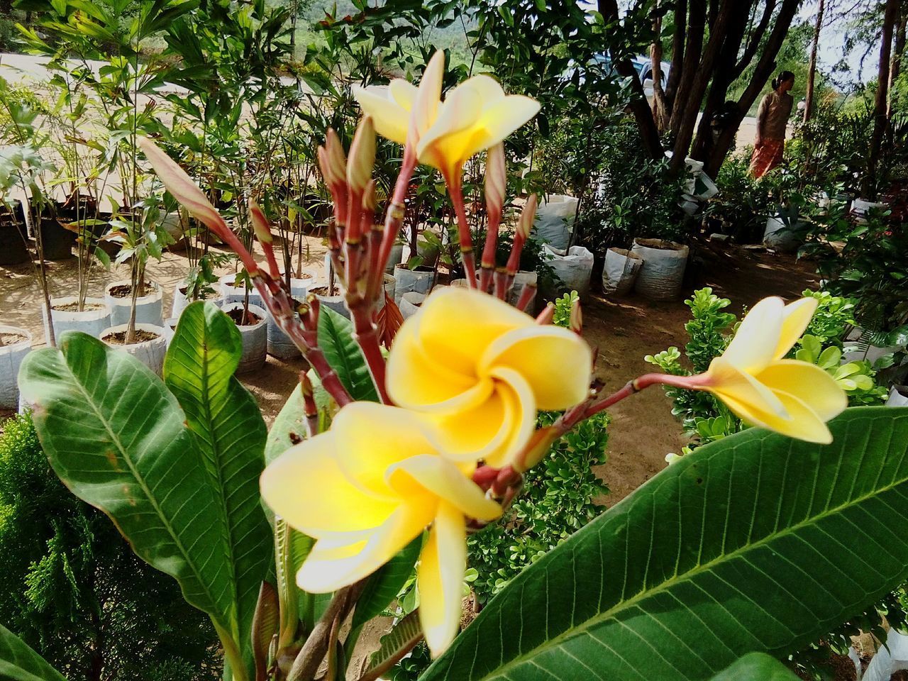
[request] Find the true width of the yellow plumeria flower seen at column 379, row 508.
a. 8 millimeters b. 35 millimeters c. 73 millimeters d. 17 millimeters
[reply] c
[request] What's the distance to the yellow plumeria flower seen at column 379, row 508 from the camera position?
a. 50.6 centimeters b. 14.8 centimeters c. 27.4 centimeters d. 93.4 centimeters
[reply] c
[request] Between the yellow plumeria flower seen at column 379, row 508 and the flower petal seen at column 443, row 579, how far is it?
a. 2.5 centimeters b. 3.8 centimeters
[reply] b
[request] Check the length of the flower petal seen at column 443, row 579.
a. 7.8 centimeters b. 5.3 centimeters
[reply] b
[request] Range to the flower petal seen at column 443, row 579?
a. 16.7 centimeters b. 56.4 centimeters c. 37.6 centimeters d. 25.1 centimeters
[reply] d
